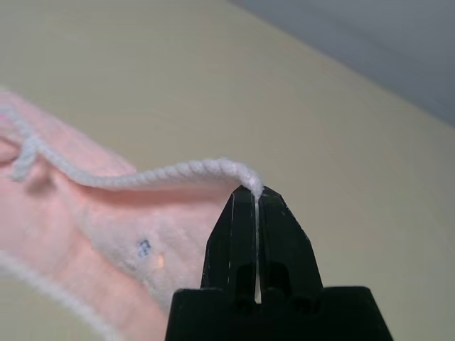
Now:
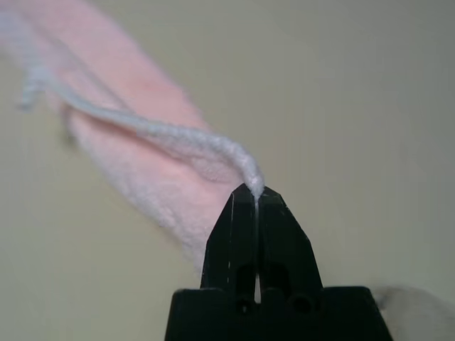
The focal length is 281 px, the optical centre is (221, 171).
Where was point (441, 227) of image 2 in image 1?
[404, 314]
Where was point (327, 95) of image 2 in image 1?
hidden
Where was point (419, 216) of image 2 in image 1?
[385, 307]
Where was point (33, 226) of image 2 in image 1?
out of view
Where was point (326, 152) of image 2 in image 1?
hidden
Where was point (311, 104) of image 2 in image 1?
hidden
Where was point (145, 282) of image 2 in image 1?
out of view
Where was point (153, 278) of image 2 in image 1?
out of view
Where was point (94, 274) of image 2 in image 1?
out of view
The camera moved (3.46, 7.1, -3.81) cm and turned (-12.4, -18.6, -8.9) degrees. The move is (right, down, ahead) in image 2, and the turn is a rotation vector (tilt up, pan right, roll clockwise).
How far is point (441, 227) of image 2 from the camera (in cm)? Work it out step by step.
In image 1: (404, 314)
Lens distortion: small
Corrected for the turn = (404, 314) rotated by (12.4, 18.6, 8.9) degrees = (513, 312)
Shift in y = 312 - 227 = 85 px
Pixels from centre = 312 - 171 = 141 px
Depth = (focal length * move down - pixels from centre * move ahead) / shift = (281 * 7.1 - 141 * (-3.81)) / 85 = (1995.1 - (-537.21)) / 85 = 2532.31 / 85 = 29.8 cm
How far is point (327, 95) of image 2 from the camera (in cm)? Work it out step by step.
In image 1: hidden, so can't triangulate
Depth by eye: about 35.4 cm
